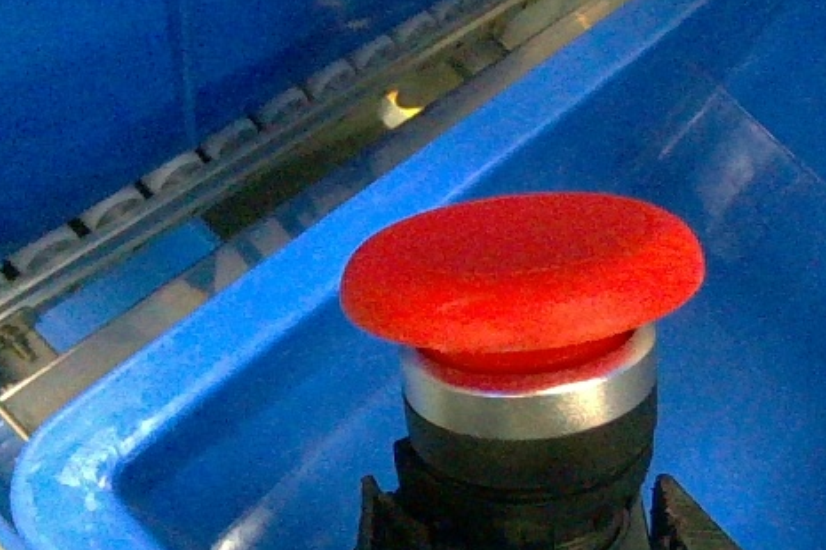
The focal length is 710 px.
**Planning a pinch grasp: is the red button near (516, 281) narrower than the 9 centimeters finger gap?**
yes

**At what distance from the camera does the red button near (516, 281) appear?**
about 7.2 centimeters

